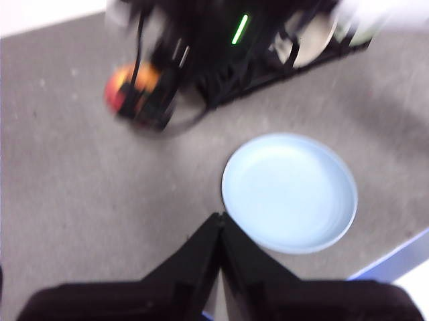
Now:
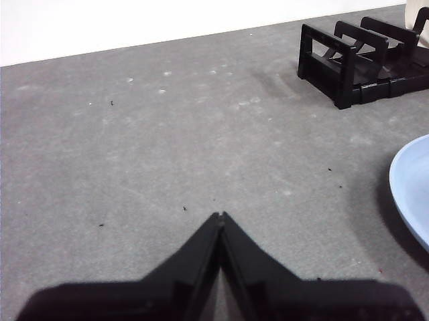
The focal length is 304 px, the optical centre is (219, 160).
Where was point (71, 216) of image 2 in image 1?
[41, 223]
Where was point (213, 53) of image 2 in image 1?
[112, 41]
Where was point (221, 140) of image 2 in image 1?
[130, 148]
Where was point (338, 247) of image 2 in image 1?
[197, 219]
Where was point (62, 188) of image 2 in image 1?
[26, 204]
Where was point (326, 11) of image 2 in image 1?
out of view
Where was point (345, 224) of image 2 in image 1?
[202, 204]
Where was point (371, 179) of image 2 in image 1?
[219, 171]
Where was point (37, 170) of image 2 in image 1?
[1, 191]
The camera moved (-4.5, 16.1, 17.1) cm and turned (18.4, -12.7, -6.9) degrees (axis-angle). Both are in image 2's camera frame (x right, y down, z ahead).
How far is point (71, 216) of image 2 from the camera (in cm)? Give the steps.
In image 1: (41, 223)
Lens distortion: small
Without the rotation = (41, 223) rotated by (-18.4, 12.7, 6.9) degrees = (97, 304)
Shift in y = 304 - 216 = 88 px
Pixels from centre = 304 - 160 = 144 px
Depth = (focal length * move down - pixels from centre * move ahead) / shift = (304 * 16.1 - 144 * 17.1) / 88 = (4894.4 - 2462.4) / 88 = 2432 / 88 = 27.6 cm
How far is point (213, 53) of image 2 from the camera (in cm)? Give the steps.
In image 1: (112, 41)
Lens distortion: small
Without the rotation = (112, 41) rotated by (-18.4, 12.7, 6.9) degrees = (196, 140)
Shift in y = 140 - 53 = 87 px
Pixels from centre = 140 - 160 = -20 px
Depth = (focal length * move down - pixels from centre * move ahead) / shift = (304 * 16.1 - (-20) * 17.1) / 87 = (4894.4 - (-342)) / 87 = 5236.4 / 87 = 60.2 cm
